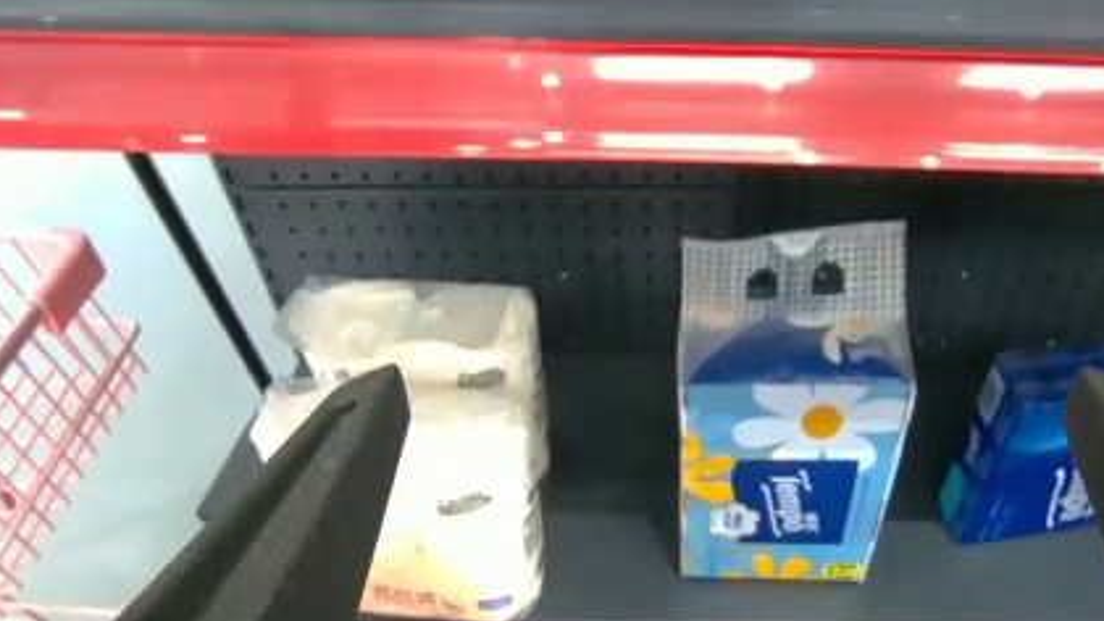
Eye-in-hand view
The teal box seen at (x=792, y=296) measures 132 millimeters across.
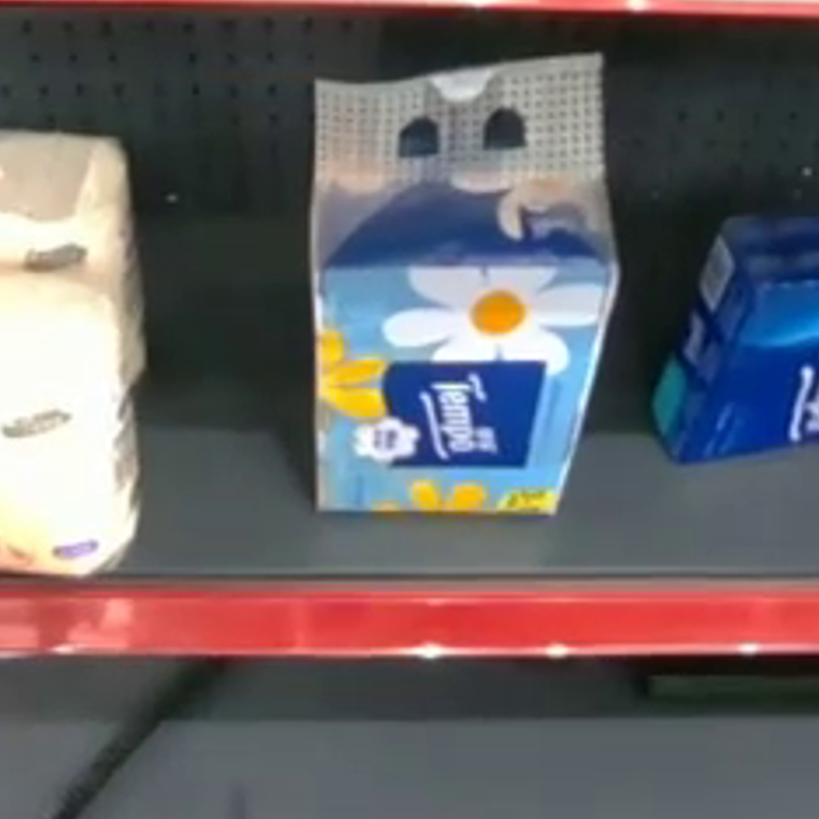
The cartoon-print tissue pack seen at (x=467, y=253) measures 131 millimeters across.
